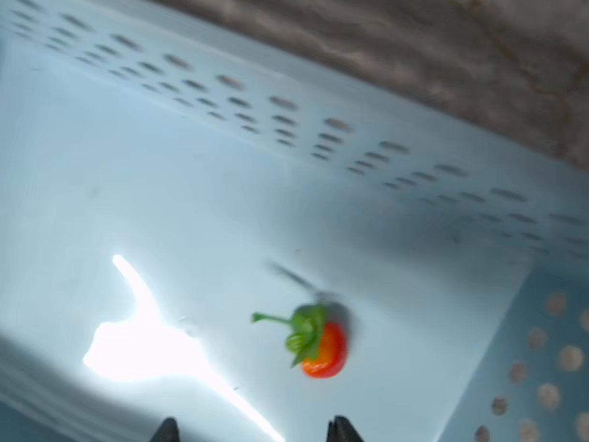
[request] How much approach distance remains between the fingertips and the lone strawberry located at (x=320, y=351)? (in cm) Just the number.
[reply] 5.3
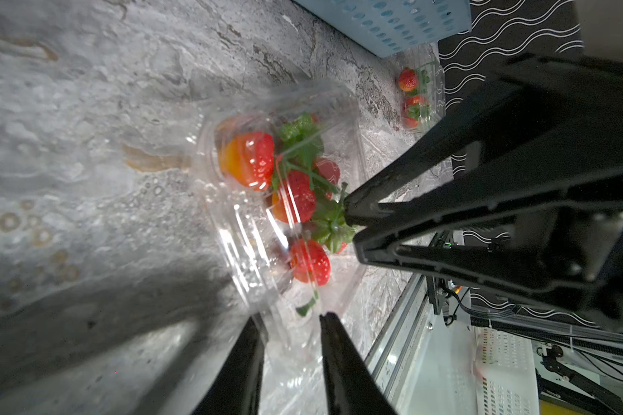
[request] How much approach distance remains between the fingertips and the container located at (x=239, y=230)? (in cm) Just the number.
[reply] 3.2
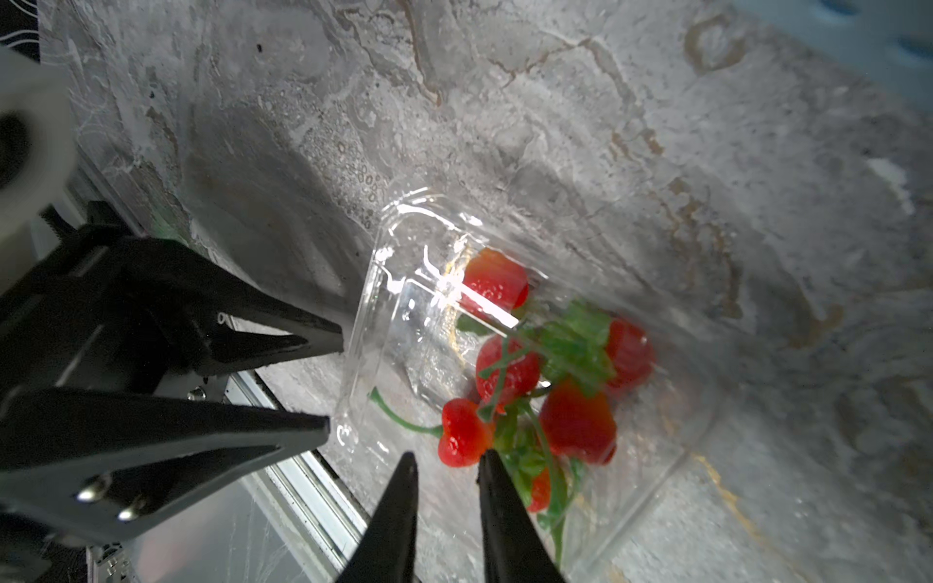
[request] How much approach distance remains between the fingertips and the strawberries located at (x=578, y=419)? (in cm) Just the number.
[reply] 1.4
